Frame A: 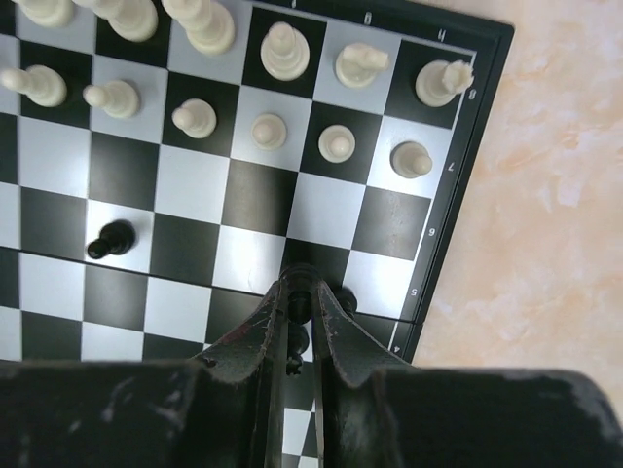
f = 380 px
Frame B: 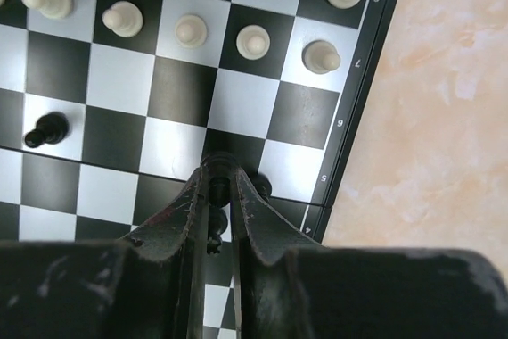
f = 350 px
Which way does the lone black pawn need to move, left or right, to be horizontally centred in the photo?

right

